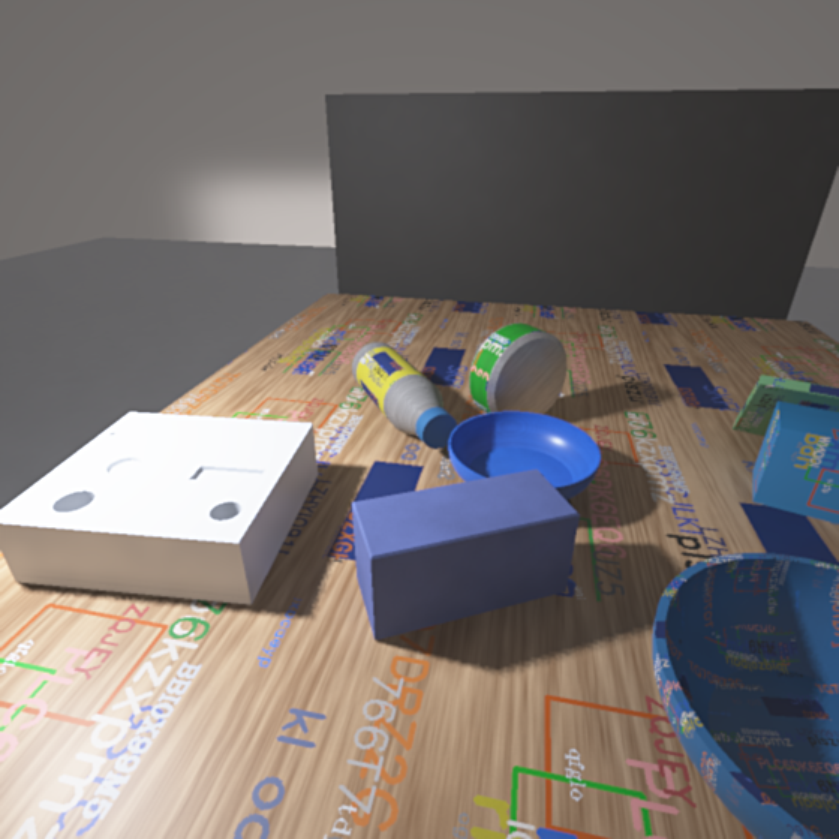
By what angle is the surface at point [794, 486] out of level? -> approx. 90 deg
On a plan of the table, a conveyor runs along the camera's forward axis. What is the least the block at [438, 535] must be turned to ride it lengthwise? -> approx. 72 deg
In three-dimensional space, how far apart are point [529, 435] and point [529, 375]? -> approx. 5.2 cm
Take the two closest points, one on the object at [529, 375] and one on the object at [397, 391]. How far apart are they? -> approx. 2.5 cm
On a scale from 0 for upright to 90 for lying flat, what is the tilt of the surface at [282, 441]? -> approx. 90 deg
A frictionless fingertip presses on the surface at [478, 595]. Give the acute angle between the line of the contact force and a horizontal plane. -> approx. 0 deg
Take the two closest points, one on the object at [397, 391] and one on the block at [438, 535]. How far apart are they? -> approx. 10.6 cm
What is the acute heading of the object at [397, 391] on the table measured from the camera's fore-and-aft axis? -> approx. 24 deg
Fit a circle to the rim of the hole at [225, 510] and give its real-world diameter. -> approx. 1.7 cm
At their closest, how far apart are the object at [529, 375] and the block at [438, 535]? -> approx. 13.0 cm
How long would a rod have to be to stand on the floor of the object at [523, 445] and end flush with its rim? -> approx. 2.4 cm
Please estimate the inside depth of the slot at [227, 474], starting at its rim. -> approx. 0.3 cm
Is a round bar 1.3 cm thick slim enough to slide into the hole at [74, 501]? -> yes
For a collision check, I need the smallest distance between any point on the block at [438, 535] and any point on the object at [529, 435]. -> approx. 1.3 cm
